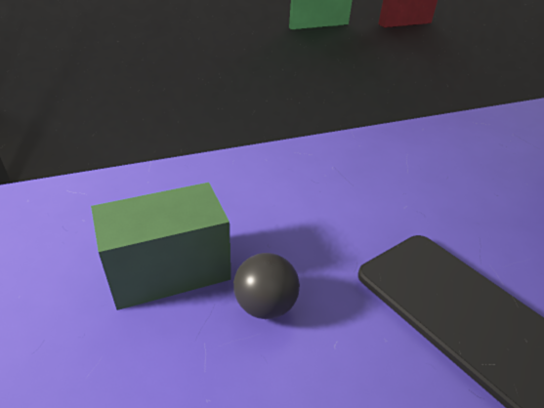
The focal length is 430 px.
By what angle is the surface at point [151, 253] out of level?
90 deg
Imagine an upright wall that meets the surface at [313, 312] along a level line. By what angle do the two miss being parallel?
90 deg
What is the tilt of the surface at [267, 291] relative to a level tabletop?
50 deg
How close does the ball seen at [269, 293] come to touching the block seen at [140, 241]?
13 millimetres
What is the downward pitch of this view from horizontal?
38 deg
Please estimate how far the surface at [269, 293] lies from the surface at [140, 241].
83 millimetres
